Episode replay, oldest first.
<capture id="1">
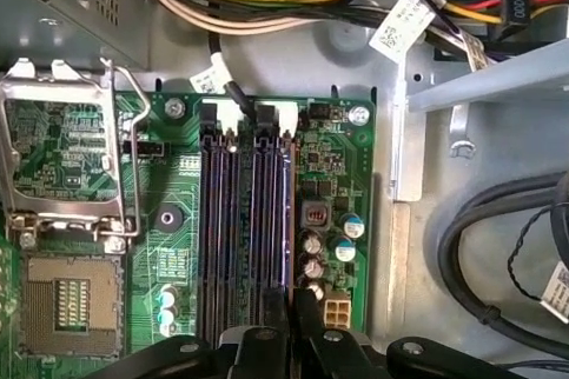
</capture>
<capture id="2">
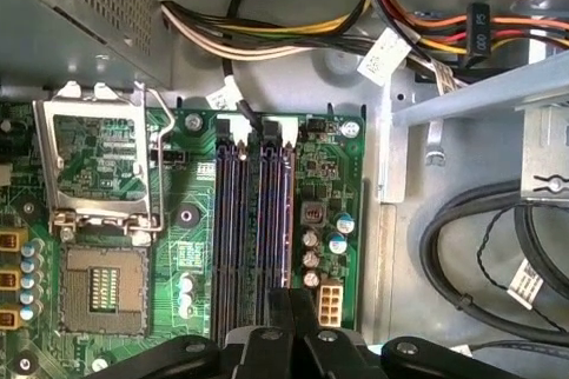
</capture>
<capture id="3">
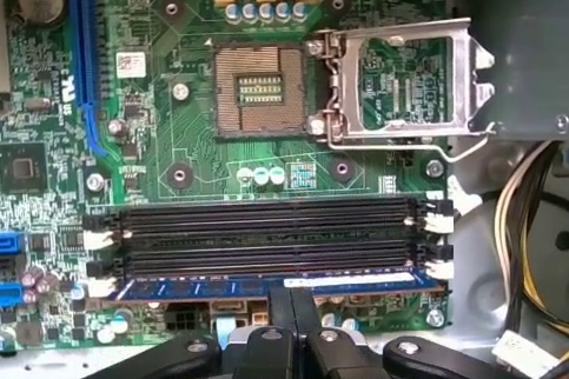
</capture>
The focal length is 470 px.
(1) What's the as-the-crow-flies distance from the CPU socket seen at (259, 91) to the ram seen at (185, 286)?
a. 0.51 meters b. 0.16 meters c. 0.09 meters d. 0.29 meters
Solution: c
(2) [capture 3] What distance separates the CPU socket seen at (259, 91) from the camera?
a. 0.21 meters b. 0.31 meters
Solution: a
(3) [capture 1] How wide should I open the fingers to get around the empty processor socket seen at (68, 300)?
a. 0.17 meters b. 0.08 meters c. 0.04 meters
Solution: c
